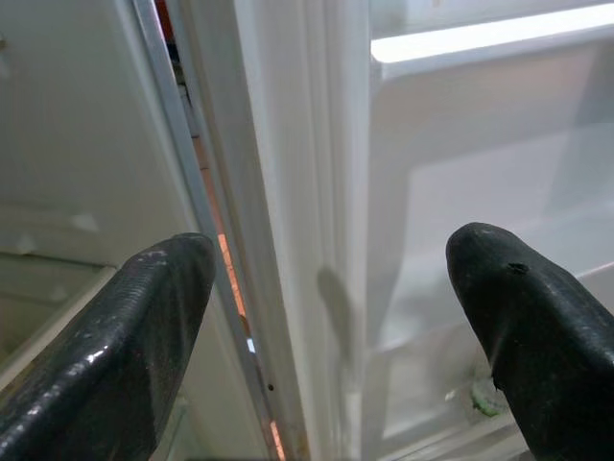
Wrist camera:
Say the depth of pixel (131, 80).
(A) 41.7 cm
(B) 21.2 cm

(B)

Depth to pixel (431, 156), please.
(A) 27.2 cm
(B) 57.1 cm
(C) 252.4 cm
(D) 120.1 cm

(A)

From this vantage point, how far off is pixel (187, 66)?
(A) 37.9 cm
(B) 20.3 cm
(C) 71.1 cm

(B)

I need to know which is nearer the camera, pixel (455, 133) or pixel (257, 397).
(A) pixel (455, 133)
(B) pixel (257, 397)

(A)

